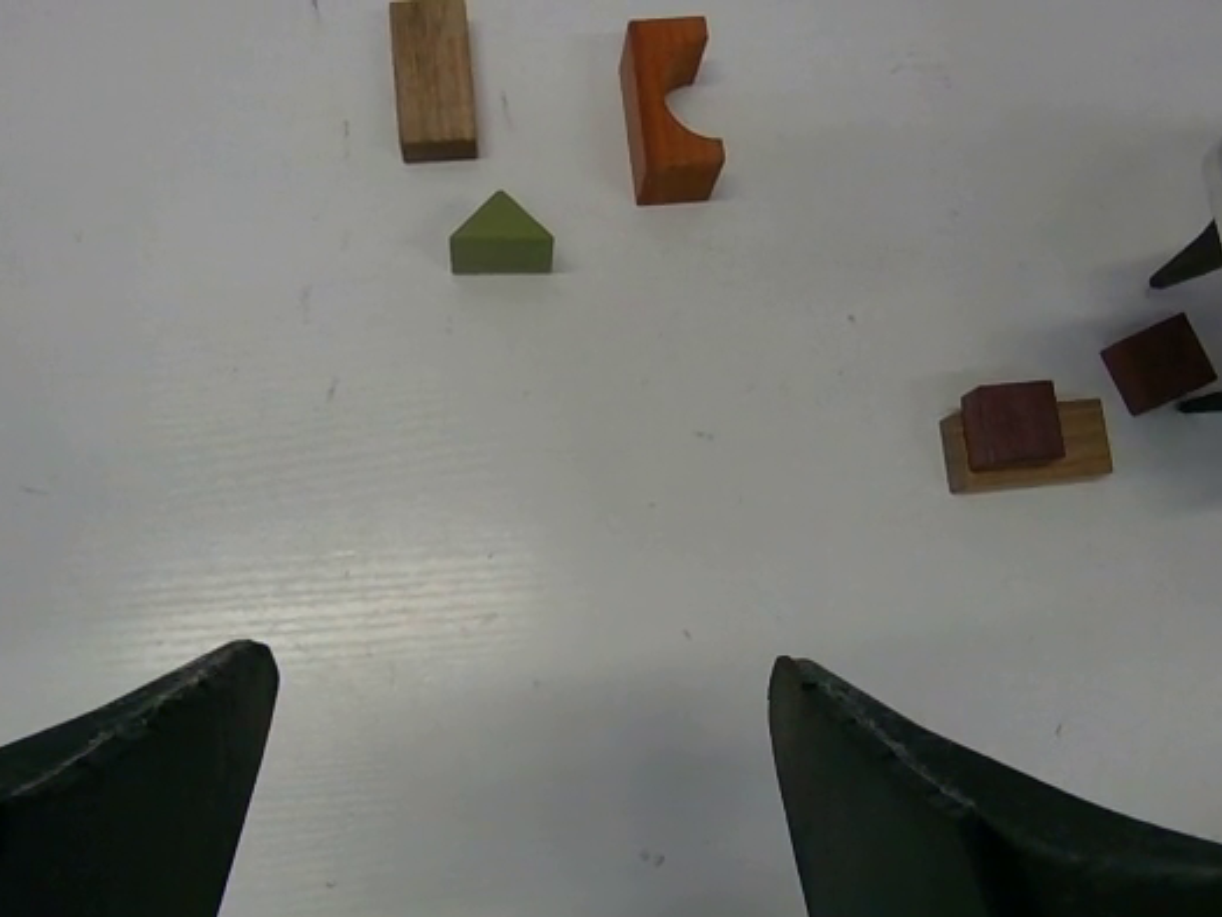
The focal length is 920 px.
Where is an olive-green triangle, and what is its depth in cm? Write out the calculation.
Pixel: (502, 239)
Opposite edges: (452, 234), (548, 231)
Apparent span = sqrt((548 - 452)^2 + (234 - 231)^2) = 96 px
Actual span: about 3.4 cm
Distance from the camera = focal length * actual span / apparent span = 920 * 3.4 / 96 = 32.6 cm
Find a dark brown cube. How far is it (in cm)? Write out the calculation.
Pixel: (1162, 362)
Opposite edges: (1142, 332), (1174, 396)
Apparent span = sqrt((1174 - 1142)^2 + (396 - 332)^2) = 72 px
Actual span: about 2.8 cm
Distance from the camera = focal length * actual span / apparent span = 920 * 2.8 / 72 = 35.8 cm
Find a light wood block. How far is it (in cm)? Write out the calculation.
Pixel: (430, 122)
Opposite edges: (394, 82), (471, 76)
Apparent span = sqrt((471 - 394)^2 + (82 - 76)^2) = 77 px
Actual span: about 2.9 cm
Distance from the camera = focal length * actual span / apparent span = 920 * 2.9 / 77 = 34.6 cm
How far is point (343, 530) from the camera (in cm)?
34.4
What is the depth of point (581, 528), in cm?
34.9
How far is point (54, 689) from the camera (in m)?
0.332
